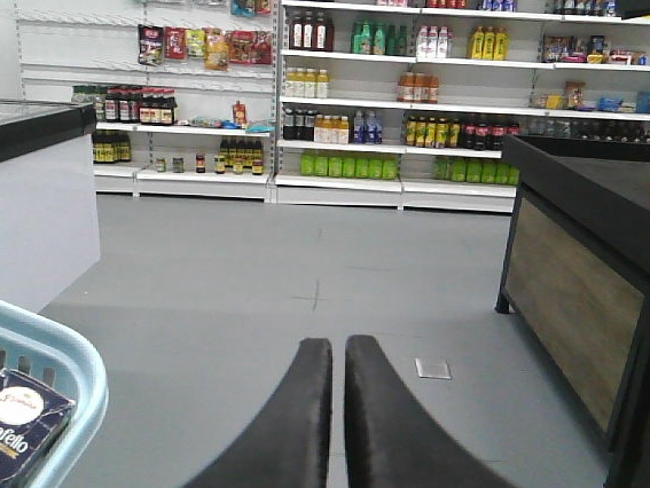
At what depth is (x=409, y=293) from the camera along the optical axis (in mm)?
2595

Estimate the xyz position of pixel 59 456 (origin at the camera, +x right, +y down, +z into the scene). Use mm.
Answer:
(-135, 108, 295)

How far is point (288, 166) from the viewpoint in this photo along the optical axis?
4.169 m

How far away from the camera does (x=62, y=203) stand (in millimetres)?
1634

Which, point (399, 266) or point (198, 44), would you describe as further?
point (198, 44)

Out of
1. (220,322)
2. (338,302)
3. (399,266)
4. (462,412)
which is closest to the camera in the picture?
(462,412)

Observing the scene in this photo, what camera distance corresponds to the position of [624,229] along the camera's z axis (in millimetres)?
1298

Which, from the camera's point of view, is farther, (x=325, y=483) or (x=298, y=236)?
(x=298, y=236)

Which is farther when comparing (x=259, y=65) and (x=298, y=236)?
(x=259, y=65)

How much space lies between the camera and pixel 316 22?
3703 mm

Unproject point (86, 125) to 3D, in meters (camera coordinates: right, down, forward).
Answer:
(-0.725, -0.362, 1.745)

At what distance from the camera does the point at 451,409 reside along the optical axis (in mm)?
1763

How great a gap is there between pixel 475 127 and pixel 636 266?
2722 mm

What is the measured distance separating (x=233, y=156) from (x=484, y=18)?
1.952 meters

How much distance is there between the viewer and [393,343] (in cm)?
214.7

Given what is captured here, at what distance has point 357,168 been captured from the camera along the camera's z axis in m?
4.045

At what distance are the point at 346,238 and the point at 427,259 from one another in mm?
513

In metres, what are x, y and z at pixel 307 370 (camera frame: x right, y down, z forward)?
(-0.003, 0.022, 0.100)

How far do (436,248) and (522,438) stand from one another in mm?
1681

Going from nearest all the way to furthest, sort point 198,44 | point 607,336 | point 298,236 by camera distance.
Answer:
point 607,336 → point 298,236 → point 198,44

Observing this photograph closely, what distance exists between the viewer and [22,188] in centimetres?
141.8

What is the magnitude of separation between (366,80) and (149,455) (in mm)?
3153

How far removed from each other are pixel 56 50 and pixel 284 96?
168.0 centimetres
